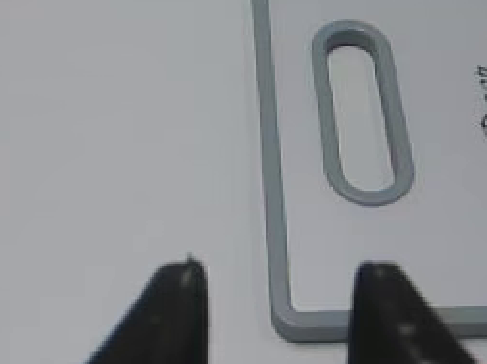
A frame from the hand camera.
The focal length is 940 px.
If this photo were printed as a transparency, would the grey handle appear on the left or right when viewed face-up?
Right
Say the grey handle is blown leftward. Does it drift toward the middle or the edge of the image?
The middle
